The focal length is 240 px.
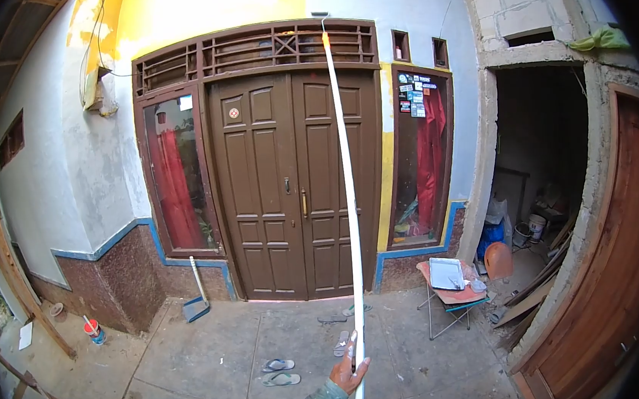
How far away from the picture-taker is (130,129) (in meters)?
1.34

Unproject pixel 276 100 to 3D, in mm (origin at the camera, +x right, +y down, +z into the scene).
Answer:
(-288, -679, 1491)

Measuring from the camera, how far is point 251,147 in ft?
5.24

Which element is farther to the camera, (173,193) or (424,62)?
(173,193)

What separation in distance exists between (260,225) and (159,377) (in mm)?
1477

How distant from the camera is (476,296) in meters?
1.26

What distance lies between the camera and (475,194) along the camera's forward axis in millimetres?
1637

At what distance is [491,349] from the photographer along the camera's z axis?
1139mm

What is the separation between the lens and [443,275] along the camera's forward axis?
1547 mm

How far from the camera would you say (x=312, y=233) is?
72.67 inches

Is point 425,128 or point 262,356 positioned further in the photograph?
point 425,128

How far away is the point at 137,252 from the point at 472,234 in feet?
9.70

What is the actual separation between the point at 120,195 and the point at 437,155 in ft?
8.47

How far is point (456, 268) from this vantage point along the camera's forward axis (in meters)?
1.57

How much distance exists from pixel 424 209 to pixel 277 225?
1.24m

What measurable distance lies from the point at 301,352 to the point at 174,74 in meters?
2.26

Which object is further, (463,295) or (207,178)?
(207,178)

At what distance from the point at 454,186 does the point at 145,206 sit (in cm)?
256.6

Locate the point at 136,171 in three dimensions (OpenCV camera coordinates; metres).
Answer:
(-1.468, -0.243, 1.461)

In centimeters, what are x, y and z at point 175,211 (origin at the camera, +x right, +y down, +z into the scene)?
(-130.3, 9.4, 183.7)

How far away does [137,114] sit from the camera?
135.0 cm
